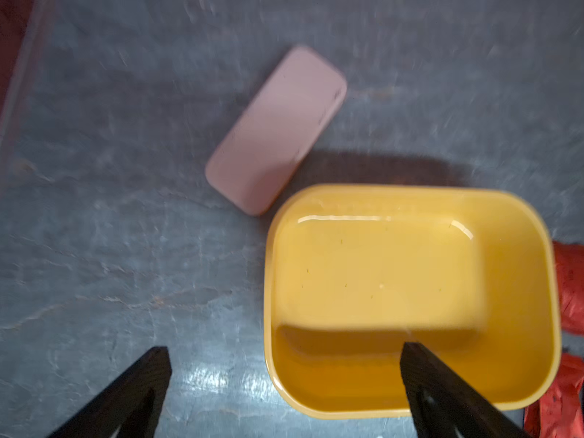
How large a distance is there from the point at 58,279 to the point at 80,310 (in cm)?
3.3

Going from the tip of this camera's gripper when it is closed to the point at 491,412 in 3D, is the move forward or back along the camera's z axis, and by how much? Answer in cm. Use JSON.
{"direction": "back", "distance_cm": 3.3}

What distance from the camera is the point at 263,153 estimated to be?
0.740ft

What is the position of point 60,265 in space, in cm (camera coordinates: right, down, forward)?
(-21.5, 4.0, 22.2)

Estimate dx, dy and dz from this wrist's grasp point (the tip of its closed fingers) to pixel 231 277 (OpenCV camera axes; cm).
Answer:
(-5.7, 0.4, 14.4)

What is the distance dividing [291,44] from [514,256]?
30.0 cm

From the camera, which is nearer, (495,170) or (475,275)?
(475,275)

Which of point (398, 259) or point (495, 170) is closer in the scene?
point (398, 259)

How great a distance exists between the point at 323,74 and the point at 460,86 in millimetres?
175

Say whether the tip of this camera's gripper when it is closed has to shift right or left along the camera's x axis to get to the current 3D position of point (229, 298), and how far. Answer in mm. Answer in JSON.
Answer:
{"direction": "left", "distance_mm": 59}

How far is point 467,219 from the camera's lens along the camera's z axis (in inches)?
10.18

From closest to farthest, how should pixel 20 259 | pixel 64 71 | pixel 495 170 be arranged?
pixel 20 259
pixel 64 71
pixel 495 170

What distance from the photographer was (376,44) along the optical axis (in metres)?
0.283

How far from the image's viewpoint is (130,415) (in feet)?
0.242

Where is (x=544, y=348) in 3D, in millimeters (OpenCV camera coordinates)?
(209, 100, 208)

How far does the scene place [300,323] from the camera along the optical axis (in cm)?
24.1

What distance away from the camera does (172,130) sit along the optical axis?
24.6 centimetres

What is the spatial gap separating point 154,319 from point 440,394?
0.770ft

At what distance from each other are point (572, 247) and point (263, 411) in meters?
0.366

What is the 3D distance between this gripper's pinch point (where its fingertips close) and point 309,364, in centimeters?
16.0

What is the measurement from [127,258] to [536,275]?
368mm

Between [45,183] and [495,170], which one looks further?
[495,170]

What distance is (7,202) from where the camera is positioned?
22.2cm

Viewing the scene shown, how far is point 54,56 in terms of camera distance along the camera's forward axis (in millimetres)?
239

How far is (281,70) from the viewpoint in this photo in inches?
9.22

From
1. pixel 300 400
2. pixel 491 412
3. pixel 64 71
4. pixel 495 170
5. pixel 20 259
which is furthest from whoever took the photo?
pixel 495 170

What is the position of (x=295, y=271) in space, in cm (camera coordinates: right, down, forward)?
(0.4, 4.9, 24.5)
